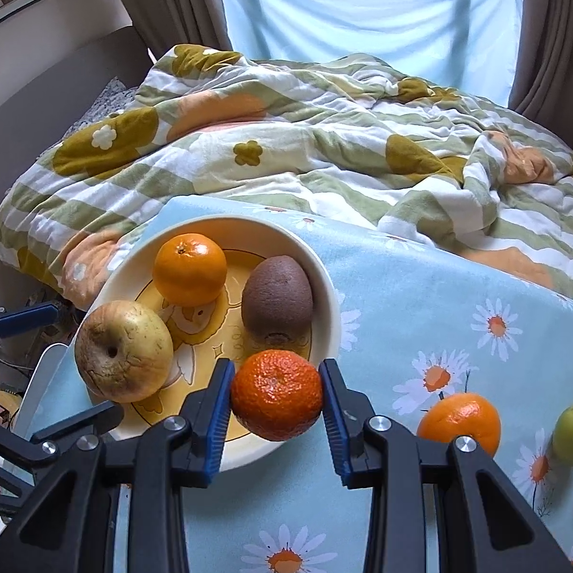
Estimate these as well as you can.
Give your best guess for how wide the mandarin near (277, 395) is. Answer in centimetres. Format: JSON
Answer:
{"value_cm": 3.6}
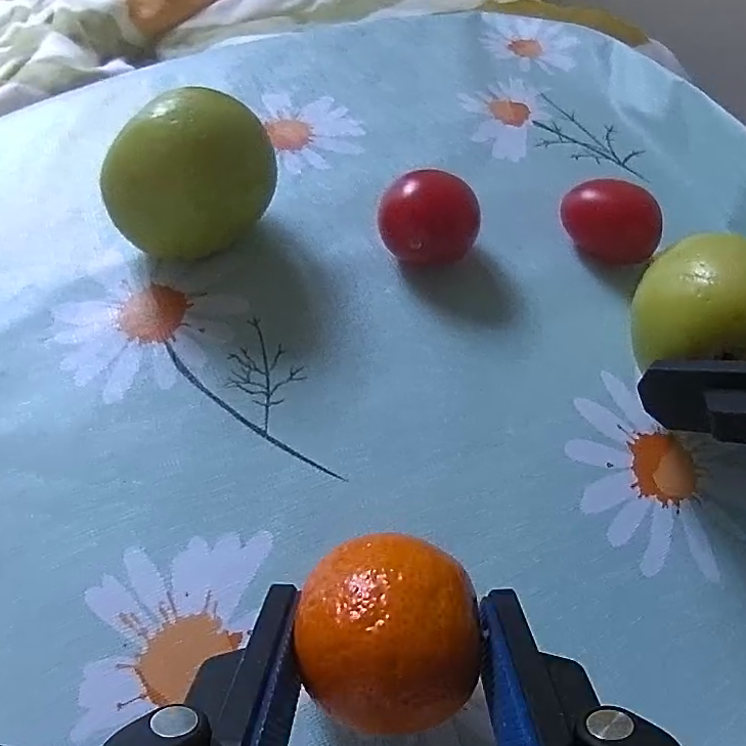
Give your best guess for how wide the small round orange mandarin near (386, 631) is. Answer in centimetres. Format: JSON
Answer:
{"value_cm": 3.2}
